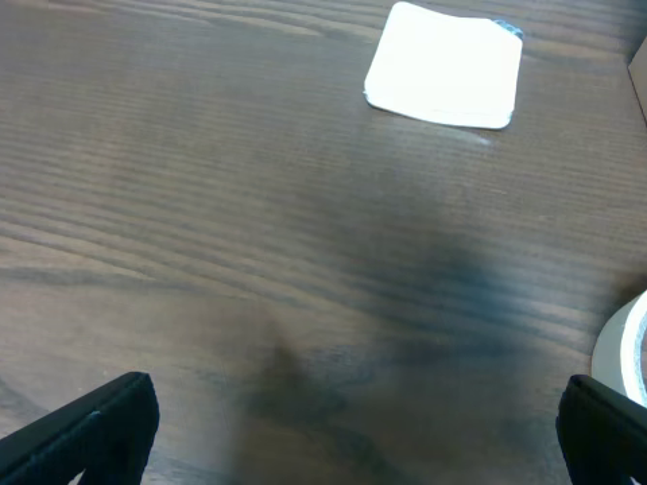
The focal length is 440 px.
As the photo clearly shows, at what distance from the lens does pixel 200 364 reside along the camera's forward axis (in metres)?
0.184

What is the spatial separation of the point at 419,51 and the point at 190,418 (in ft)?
0.743

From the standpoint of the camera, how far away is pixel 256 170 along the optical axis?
23.0 centimetres

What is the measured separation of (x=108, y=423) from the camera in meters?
0.081

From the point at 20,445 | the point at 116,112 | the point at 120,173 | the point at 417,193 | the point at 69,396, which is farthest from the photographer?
the point at 116,112

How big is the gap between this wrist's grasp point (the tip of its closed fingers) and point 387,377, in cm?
8.5

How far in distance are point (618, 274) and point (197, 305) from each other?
0.618 ft

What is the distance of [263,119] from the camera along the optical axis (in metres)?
0.247

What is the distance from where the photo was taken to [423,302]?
7.43 inches

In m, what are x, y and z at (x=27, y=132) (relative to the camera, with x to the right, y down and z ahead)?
(-0.165, -0.062, 0.255)

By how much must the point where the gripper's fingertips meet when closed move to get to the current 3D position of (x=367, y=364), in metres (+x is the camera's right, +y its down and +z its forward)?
(0.013, 0.016, 0.083)

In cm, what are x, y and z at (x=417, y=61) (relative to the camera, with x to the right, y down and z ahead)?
(5.5, -10.5, 25.1)

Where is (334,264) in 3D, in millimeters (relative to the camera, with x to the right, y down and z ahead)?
(6, 10, 201)

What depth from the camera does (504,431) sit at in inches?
6.36

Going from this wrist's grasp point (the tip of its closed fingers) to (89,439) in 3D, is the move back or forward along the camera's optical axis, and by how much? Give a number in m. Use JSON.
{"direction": "back", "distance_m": 0.019}

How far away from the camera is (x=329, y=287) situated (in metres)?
0.196

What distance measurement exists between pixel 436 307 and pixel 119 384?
13.3cm

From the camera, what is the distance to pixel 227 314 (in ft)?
0.636

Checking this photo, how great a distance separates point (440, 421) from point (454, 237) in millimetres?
82

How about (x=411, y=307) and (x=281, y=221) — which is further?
(x=281, y=221)

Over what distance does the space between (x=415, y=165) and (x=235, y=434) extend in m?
0.150

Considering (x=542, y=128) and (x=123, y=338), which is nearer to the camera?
(x=123, y=338)

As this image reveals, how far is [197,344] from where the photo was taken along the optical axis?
0.189m

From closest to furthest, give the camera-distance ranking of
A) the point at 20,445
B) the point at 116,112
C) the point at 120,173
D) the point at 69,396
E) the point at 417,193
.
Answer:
the point at 20,445, the point at 69,396, the point at 417,193, the point at 120,173, the point at 116,112

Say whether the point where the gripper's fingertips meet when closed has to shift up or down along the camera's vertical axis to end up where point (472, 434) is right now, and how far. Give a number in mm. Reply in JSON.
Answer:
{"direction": "down", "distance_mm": 39}

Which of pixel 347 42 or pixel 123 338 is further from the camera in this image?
pixel 347 42

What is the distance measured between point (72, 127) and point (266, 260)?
14.5 centimetres
